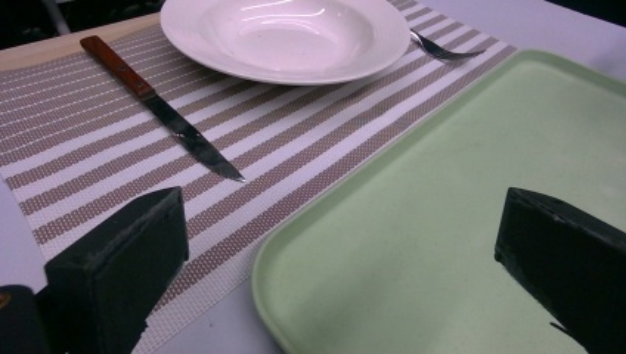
### Estimate depth: the spot at pixel 541,236. Measure in inches. Number only.
2.9

### Estimate depth: the spot at pixel 464,102. Measure in inches. Number only.
10.5

### Estimate depth: the spot at pixel 542,24. Measure in inches. Number only.
15.9

### Estimate depth: the spot at pixel 155,152. Measure in inches. Number only.
8.2

